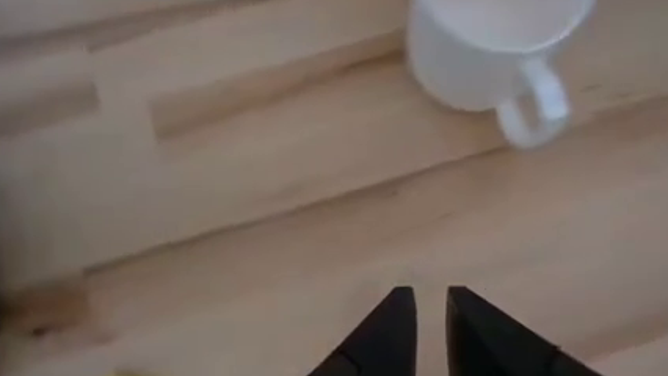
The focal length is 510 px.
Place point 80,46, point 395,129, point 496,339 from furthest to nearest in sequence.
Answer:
point 80,46 → point 395,129 → point 496,339

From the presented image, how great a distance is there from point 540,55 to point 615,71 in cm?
12.6

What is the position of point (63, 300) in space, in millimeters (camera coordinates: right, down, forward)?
(-158, 66, 310)

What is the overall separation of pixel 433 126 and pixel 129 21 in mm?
208

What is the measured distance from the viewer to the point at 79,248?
0.317m

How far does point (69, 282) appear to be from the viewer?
312 mm

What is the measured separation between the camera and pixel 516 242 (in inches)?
11.76

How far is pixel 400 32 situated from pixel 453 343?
0.277 m

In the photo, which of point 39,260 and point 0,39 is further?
point 0,39

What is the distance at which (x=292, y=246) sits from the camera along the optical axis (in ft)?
1.011

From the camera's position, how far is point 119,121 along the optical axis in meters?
0.334

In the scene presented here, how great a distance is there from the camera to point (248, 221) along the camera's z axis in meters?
0.314

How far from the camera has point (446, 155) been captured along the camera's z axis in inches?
12.38

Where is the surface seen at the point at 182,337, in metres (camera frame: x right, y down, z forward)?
(-0.087, 0.088, 0.300)

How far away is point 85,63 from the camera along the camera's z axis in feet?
1.133

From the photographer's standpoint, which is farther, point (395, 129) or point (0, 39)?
point (0, 39)

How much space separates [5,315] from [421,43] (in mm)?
284

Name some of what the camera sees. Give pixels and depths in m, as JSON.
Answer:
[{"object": "mug", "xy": [499, 18], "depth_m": 0.235}]
